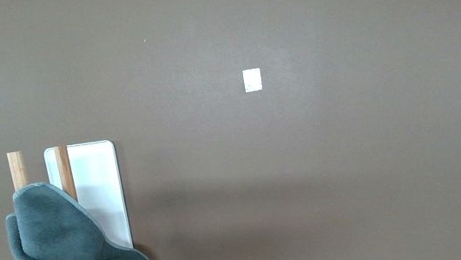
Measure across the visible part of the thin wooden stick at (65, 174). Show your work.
Actual span ≈ 5.9 cm
Edges: (60, 146), (70, 195)
Apparent span = sqrt((70 - 60)^2 + (195 - 146)^2) = 50 px
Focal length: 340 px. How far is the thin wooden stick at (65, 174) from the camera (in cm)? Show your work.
Distance = focal length * actual span / apparent span = 340 * 5.9 / 50 = 40.1 cm
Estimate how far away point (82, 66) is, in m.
0.486
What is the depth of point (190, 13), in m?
0.468
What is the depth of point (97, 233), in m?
0.428
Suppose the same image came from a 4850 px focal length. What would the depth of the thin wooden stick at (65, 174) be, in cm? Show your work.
Distance = focal length * actual span / apparent span = 4850 * 5.9 / 50 = 572.3 cm
